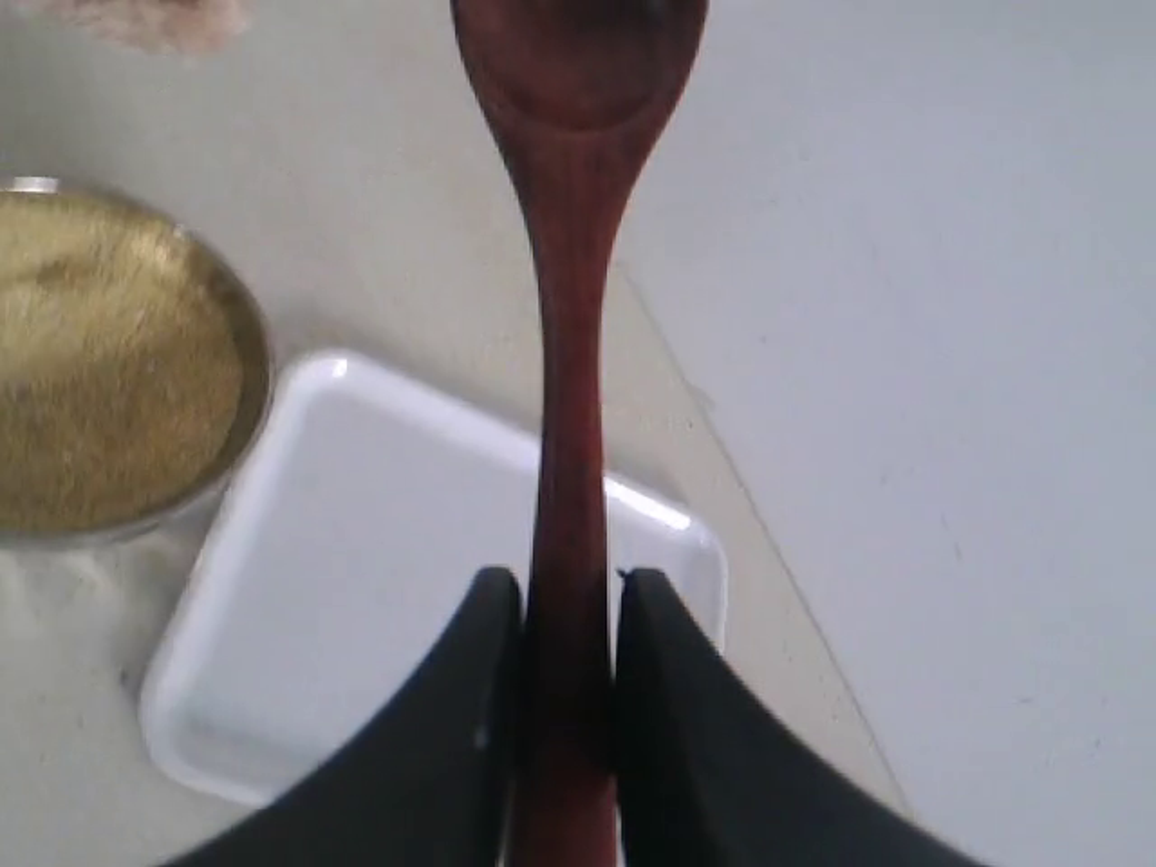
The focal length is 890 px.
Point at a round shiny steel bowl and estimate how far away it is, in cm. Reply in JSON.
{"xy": [255, 387], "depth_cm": 34.0}
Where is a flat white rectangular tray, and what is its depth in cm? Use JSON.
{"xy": [363, 598], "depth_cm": 38.2}
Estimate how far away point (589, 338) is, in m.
0.125
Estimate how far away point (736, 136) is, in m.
0.491
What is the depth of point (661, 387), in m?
0.541
